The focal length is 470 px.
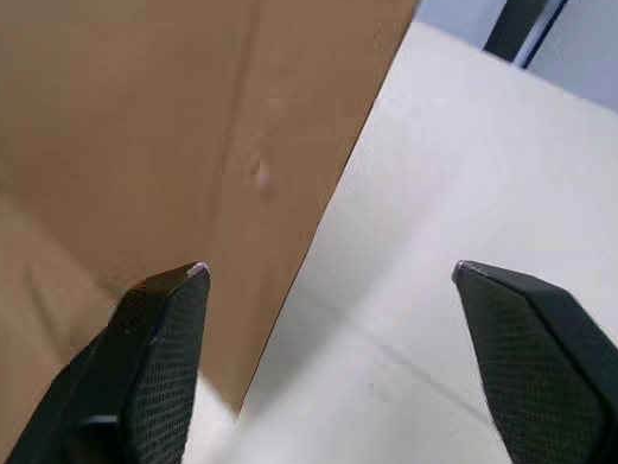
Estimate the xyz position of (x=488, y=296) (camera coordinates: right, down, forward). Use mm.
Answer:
(34, 12, 89)

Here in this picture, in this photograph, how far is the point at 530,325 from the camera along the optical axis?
73 millimetres

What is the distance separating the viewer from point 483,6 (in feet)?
2.26

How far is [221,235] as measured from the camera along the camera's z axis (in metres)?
0.14

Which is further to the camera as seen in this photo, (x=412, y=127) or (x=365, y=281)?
(x=412, y=127)

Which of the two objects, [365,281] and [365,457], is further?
[365,281]

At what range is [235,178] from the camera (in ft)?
0.43

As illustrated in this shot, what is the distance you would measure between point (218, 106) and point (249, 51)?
0.063 ft

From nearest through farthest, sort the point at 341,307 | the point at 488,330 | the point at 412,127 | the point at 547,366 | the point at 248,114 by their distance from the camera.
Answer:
the point at 547,366
the point at 488,330
the point at 248,114
the point at 341,307
the point at 412,127

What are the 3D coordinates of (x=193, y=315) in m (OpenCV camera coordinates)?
(-0.023, 0.017, 0.091)

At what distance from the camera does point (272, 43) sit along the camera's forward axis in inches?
4.26

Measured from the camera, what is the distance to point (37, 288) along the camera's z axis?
21.3cm

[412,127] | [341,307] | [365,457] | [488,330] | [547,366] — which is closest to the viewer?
[547,366]

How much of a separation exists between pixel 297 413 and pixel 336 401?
20mm

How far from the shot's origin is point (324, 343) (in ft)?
0.77

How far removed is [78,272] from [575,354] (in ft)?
0.71

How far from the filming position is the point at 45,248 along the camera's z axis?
22.8 cm

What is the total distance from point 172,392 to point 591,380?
6.1cm

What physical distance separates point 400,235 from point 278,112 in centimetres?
19.4

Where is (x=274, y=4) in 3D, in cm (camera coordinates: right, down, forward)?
(-0.8, -5.1, 10.4)

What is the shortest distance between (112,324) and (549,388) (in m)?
0.07

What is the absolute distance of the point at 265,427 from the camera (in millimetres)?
199

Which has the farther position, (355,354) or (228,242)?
(355,354)
